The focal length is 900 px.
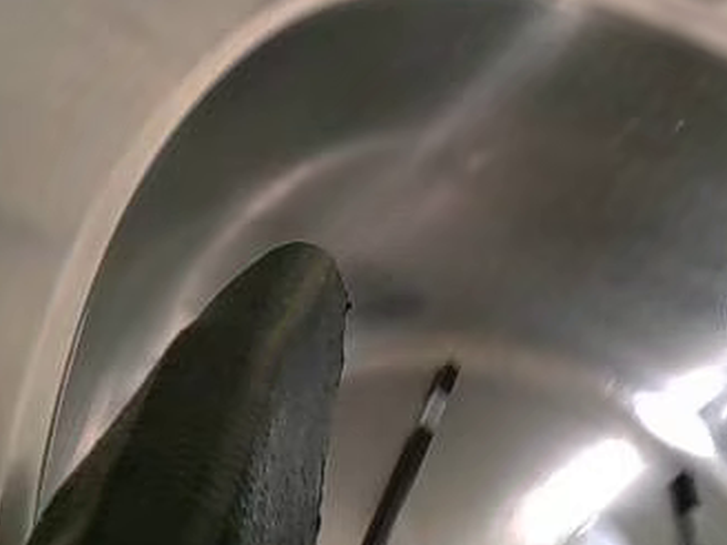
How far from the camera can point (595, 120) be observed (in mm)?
284

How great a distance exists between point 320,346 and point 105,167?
0.06 meters

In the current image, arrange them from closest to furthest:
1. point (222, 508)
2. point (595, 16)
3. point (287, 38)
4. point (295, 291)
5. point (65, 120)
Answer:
point (222, 508) → point (295, 291) → point (65, 120) → point (287, 38) → point (595, 16)

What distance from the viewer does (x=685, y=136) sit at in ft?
0.97

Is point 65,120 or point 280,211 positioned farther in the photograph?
point 280,211

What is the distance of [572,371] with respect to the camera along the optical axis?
1.110 ft

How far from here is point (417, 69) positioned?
0.24m

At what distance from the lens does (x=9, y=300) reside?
10.9cm

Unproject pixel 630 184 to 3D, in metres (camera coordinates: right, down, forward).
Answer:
(0.092, -0.030, 0.300)

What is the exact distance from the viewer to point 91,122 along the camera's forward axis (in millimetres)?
136

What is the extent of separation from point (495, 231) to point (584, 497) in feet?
0.35

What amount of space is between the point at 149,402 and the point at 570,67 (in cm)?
22.6

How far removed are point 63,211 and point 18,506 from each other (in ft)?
0.14

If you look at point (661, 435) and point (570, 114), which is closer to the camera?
point (570, 114)

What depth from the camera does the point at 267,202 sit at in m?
0.21

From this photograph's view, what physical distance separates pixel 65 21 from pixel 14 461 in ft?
0.27

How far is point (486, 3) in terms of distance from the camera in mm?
245

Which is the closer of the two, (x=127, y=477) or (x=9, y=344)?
(x=127, y=477)

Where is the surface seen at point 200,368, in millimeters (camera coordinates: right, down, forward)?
(-13, 8, 75)

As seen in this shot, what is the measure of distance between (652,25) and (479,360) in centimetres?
13.1

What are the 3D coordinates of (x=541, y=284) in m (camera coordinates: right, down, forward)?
(0.063, 0.004, 0.314)

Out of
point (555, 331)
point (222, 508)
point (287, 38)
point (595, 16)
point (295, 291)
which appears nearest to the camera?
point (222, 508)

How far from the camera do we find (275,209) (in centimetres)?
21.5
